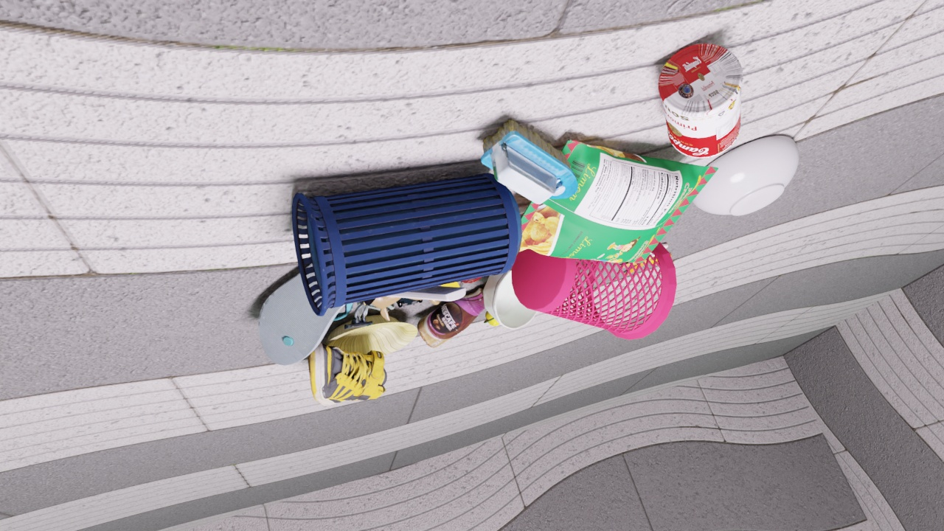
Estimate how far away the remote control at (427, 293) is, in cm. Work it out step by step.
Edge pixels: (388, 295), (465, 295)
Real span parallel to the image plane ~ 9.7 cm
Apparent span = 465 - 388 = 77 px
Focal length ~ 680 px
Distance from the camera = focal length * real span / apparent span = 680 * 9.7 / 77 = 85.7 cm
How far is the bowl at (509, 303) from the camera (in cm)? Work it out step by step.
Edge pixels: (490, 276), (521, 327)
Real span parallel to the image plane ~ 10.2 cm
Apparent span = sqrt((521 - 490)**2 + (327 - 276)**2) = 60 px
Distance from the camera = focal length * real span / apparent span = 680 * 10.2 / 60 = 115.6 cm
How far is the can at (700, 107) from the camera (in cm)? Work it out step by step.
Edge pixels: (700, 43), (700, 157)
Real span parallel to the image plane ~ 13.2 cm
Apparent span = 157 - 43 = 114 px
Distance from the camera = focal length * real span / apparent span = 680 * 13.2 / 114 = 78.7 cm
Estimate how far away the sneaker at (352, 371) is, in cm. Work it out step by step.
Edge pixels: (309, 375), (386, 375)
Real span parallel to the image plane ~ 13.0 cm
Apparent span = 386 - 309 = 77 px
Distance from the camera = focal length * real span / apparent span = 680 * 13.0 / 77 = 114.8 cm
